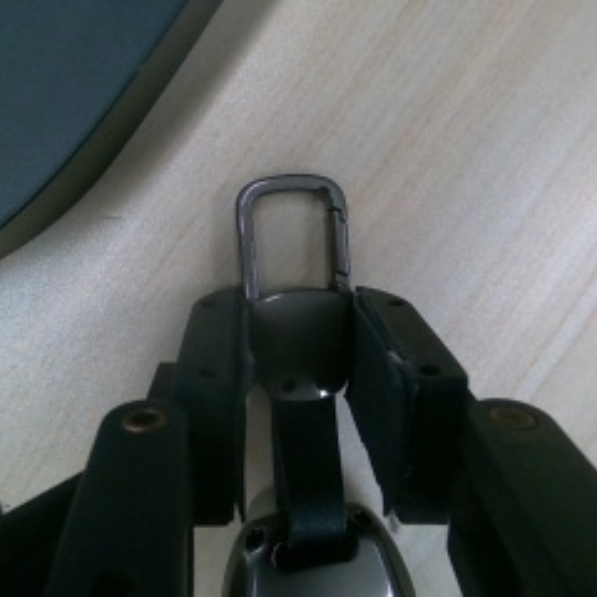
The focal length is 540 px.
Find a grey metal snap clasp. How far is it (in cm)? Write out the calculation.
Pixel: (292, 235)
Edge pixels: (290, 177), (300, 399)
Span in pixels = sqrt((300 - 290)**2 + (399 - 177)**2) = 222 px
Physical span ~ 4.3 cm
Depth = focal length * physical span / span in pixels = 540 * 4.3 / 222 = 10.5 cm
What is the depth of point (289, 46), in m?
0.102
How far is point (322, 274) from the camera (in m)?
0.110
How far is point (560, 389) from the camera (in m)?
0.121
